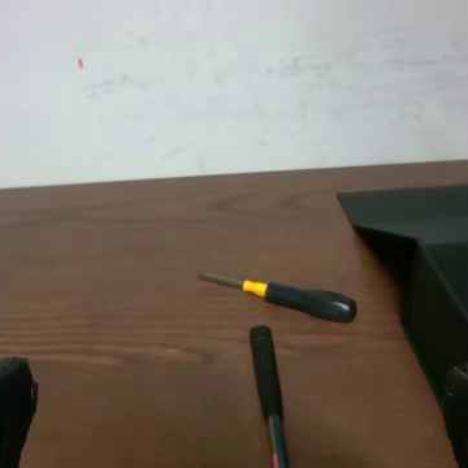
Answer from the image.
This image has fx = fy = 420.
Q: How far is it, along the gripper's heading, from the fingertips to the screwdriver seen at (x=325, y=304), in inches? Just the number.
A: 8.4
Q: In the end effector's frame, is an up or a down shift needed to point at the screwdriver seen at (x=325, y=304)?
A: down
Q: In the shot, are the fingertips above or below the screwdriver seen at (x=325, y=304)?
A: below
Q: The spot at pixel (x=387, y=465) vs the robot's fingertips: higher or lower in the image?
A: lower
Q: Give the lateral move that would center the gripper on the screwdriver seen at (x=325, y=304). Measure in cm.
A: 6.8 right
